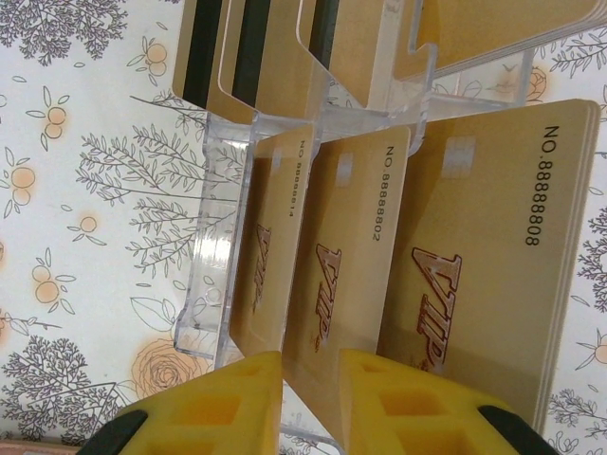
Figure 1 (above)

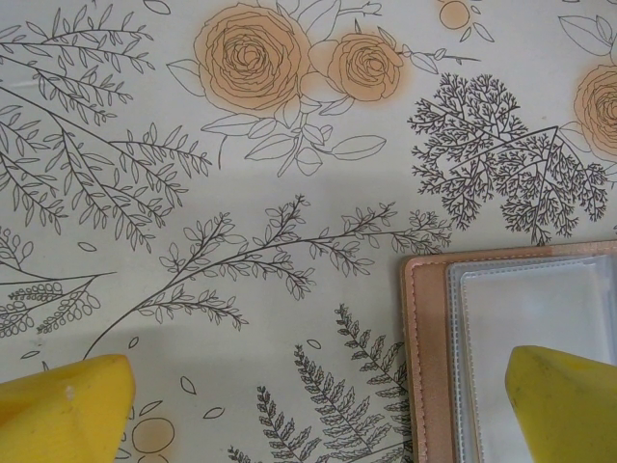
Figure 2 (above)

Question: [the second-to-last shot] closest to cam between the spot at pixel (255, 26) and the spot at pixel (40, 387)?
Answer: the spot at pixel (255, 26)

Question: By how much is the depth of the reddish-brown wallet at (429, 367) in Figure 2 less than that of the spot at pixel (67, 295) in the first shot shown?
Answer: 65 mm

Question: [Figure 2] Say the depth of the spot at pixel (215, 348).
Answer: about 123 mm

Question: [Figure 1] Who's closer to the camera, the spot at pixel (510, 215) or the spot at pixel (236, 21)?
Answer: the spot at pixel (510, 215)

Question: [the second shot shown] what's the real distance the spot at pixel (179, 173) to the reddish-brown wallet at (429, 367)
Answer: about 107 mm

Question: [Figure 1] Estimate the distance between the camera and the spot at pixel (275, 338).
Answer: about 116 mm

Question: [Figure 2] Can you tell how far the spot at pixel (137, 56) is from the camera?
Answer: about 126 mm

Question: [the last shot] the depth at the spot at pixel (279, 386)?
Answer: about 125 mm

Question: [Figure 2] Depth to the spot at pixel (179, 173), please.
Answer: about 125 mm

